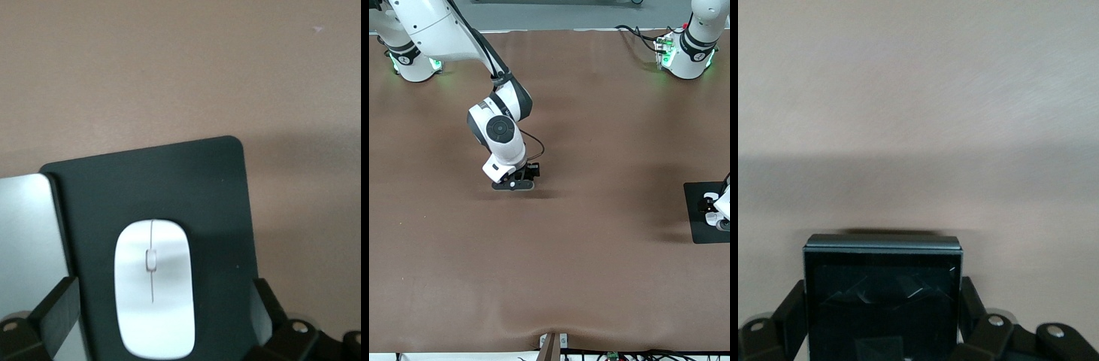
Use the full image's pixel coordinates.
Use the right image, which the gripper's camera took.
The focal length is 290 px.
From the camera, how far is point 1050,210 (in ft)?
0.514

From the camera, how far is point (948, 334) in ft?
0.446

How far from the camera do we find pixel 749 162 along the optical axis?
14.8 cm

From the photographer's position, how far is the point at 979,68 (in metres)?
0.145

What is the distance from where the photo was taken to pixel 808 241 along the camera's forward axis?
0.431 ft

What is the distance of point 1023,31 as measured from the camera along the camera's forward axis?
0.471 feet

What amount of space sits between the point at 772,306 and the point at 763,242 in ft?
0.126

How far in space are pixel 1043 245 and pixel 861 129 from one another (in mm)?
115

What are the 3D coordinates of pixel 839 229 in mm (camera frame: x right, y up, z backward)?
(-43, -26, -155)

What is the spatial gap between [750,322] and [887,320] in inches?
2.27

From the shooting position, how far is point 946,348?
13.7 cm

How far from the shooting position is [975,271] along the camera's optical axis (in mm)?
161

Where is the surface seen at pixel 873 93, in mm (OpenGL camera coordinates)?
(-23, 44, -145)

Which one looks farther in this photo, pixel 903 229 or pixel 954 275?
pixel 903 229

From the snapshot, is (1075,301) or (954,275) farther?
(1075,301)

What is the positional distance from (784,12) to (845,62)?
0.125 ft

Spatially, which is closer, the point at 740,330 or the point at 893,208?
the point at 740,330
